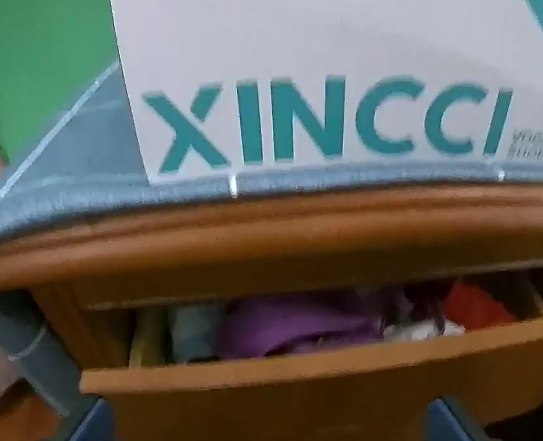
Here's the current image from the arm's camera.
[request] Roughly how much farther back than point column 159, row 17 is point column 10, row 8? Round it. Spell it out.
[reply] thirty-two centimetres
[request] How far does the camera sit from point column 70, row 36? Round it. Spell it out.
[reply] fifty-six centimetres
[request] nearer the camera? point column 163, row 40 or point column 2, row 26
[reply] point column 163, row 40
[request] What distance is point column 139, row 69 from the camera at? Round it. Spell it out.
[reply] twenty-one centimetres
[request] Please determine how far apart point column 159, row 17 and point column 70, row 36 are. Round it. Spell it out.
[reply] fifty centimetres
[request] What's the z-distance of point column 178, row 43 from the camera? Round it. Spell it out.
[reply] twenty centimetres
